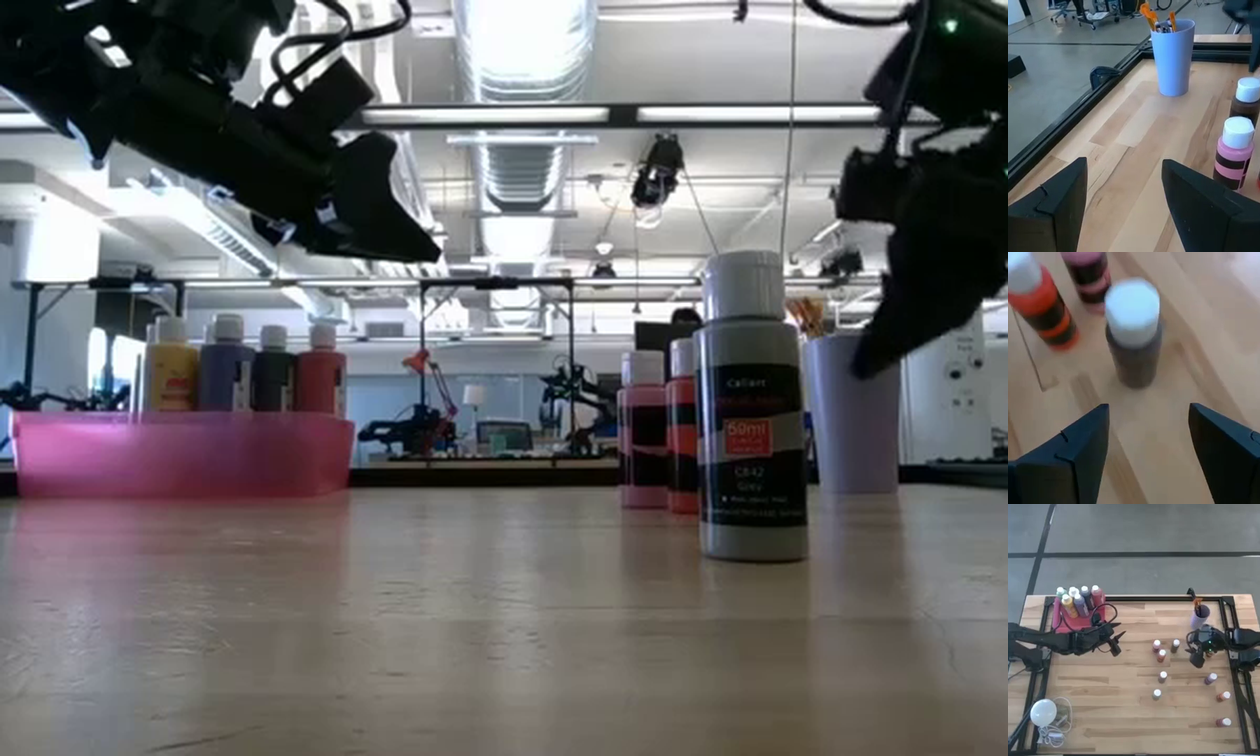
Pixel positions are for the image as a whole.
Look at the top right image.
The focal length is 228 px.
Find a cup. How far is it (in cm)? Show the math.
Position in the image: (1172, 56)
Endpoints: (1154, 57), (1191, 57)
Apparent span = 1191 - 1154 = 37 px
Real span ≈ 6.5 cm
Distance from the camera = focal length × real span / apparent span = 228 × 6.5 / 37 = 40.1 cm
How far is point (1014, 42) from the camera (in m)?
4.211
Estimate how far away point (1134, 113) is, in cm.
44.1
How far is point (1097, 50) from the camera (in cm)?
313.2
